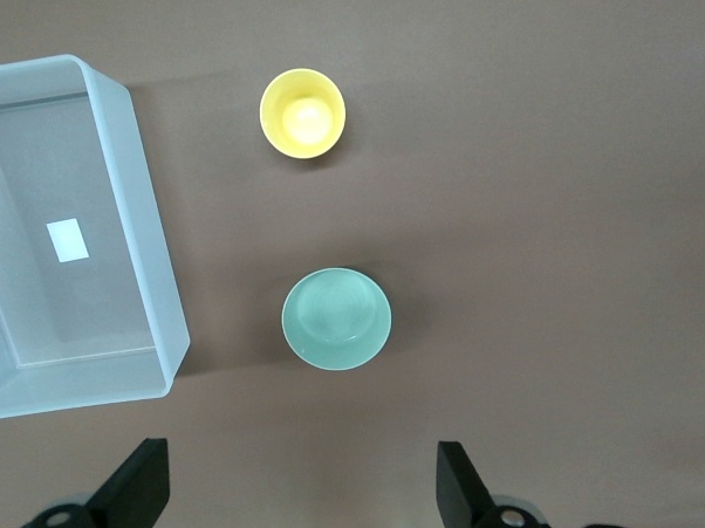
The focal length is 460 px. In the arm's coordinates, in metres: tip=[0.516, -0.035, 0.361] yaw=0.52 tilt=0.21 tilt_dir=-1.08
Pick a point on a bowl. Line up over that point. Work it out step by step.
Bowl: pixel (336, 317)
Spot straight below the gripper: (325, 237)
Offset right in the image ≈ 0.011 m
Offset up in the image ≈ -0.098 m
Image right, in the arm's axes = (cos(yaw), sin(yaw)) = (cos(0.52), sin(0.52)) = (0.868, 0.497)
Image up, in the arm's axes = (-sin(yaw), cos(yaw)) = (-0.497, 0.868)
Move = offset right * image right + offset up * image up = 0.011 * (0.868, 0.497) + (-0.098) * (-0.497, 0.868) = (0.058, -0.080) m
Goal = tip + move = (0.516, -0.035) + (0.058, -0.080) = (0.574, -0.115) m
Length of the move = sqrt(0.058^2 + (-0.080)^2) = 0.099 m
Already lined up (within 0.02 m)? 0.099 >= 0.02, so no
